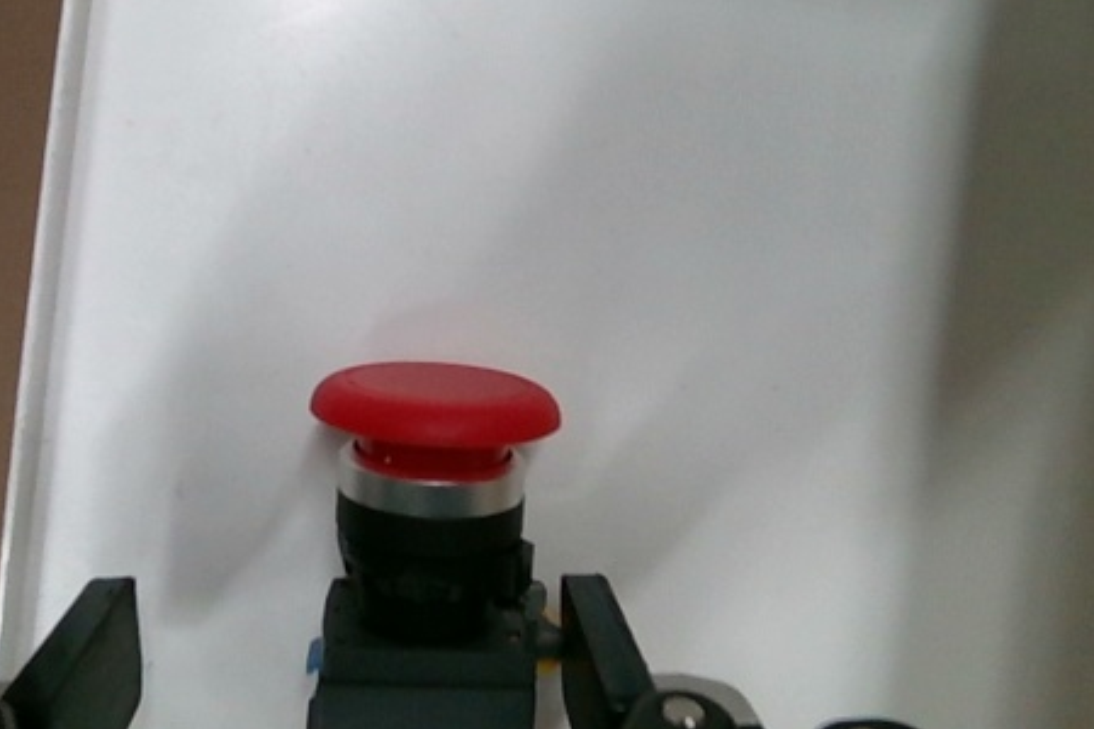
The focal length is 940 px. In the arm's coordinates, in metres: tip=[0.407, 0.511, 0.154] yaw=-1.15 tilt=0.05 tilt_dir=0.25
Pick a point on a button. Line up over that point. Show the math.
Button: at (431, 603)
Where the gripper would land: (346, 611)
Gap right in the image ≈ 0.014 m
Gap up in the image ≈ 0.012 m
Image right, in the arm's axes = (cos(yaw), sin(yaw)) = (cos(-1.15), sin(-1.15)) = (0.408, -0.913)
Image up, in the arm's axes = (-sin(yaw), cos(yaw)) = (0.913, 0.408)
Move = gap right × image right + gap up × image up = 0.014 × (0.408, -0.913) + 0.012 × (0.913, 0.408) = (0.017, -0.008) m
Target = tip + move = (0.407, 0.511) + (0.017, -0.008) = (0.424, 0.503) m
Length of the move = √(0.017² + (-0.008)²) = 0.019 m
Lined up already (within 0.02 m)? 0.019 < 0.02, so yes
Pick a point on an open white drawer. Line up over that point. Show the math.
Open white drawer: at (647, 122)
Where the gripper would land: (346, 611)
Gap right in the image ≈ 0.054 m
Gap up in the image ≈ 0.084 m
Image right, in the arm's axes = (cos(yaw), sin(yaw)) = (cos(-1.15), sin(-1.15)) = (0.408, -0.913)
Image up, in the arm's axes = (-sin(yaw), cos(yaw)) = (0.913, 0.408)
Move = gap right × image right + gap up × image up = 0.054 × (0.408, -0.913) + 0.084 × (0.913, 0.408) = (0.099, -0.015) m
Target = tip + move = (0.407, 0.511) + (0.099, -0.015) = (0.506, 0.496) m
Length of the move = √(0.099² + (-0.015)²) = 0.100 m
Lined up already (within 0.02 m)? 0.100 ≥ 0.02, so no
